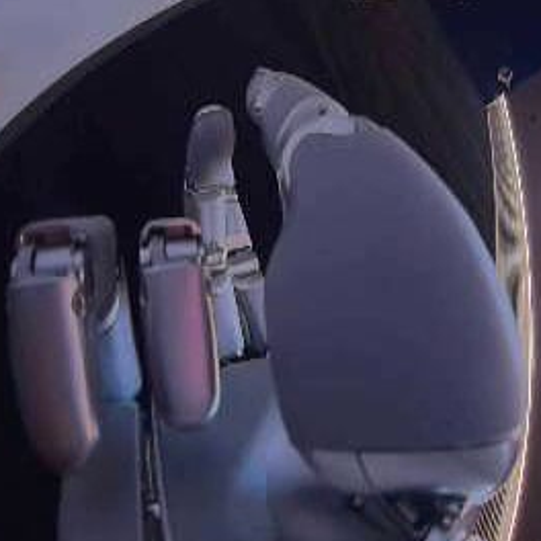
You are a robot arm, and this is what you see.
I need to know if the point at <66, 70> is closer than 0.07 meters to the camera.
no

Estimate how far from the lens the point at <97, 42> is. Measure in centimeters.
16.4 centimeters.

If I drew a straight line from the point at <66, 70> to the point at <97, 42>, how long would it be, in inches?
Somewhere around 1.2 inches.

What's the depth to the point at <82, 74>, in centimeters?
It's about 17.8 centimeters away.

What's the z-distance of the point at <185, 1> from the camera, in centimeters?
Its depth is about 22.5 centimeters.

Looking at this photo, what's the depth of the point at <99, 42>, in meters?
The camera is 0.165 meters from the point at <99, 42>.

